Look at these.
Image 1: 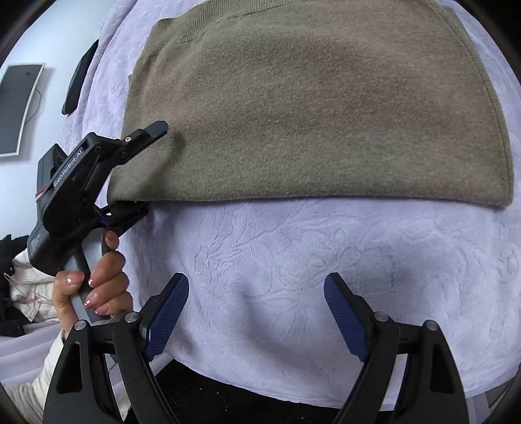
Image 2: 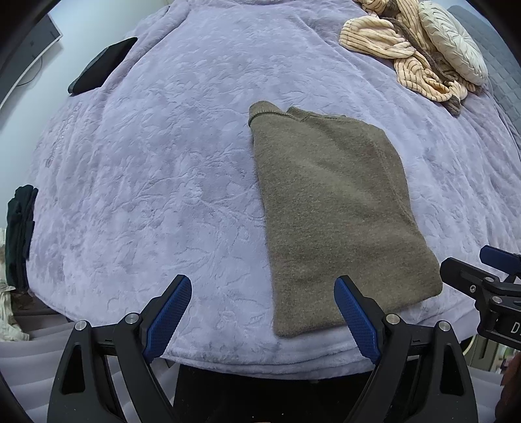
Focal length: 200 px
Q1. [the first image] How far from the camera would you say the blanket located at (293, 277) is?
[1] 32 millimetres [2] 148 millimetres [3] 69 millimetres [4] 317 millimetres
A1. 2

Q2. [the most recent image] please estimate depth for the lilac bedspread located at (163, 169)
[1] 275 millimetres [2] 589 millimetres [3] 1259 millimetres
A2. 1

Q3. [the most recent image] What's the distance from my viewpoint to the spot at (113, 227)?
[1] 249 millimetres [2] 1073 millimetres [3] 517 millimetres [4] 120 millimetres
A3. 1

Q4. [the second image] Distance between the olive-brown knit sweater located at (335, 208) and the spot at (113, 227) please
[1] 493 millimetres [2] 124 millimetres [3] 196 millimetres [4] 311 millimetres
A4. 4

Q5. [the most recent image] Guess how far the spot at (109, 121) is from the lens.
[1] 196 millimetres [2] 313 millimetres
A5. 2

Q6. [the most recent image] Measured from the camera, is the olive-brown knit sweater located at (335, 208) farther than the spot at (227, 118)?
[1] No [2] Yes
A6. 1

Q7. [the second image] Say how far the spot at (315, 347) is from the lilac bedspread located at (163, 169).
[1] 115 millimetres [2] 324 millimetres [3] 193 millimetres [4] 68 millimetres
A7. 2

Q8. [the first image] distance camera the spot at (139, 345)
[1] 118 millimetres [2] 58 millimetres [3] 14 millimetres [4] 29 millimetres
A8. 2

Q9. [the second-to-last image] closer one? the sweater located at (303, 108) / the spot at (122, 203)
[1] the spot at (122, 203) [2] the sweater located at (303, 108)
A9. 2

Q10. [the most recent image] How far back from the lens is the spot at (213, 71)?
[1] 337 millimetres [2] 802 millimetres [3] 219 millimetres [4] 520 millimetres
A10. 1

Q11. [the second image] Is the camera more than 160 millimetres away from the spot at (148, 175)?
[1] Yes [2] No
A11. 1

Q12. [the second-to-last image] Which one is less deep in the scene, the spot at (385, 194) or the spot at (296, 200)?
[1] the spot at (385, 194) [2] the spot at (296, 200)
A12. 1

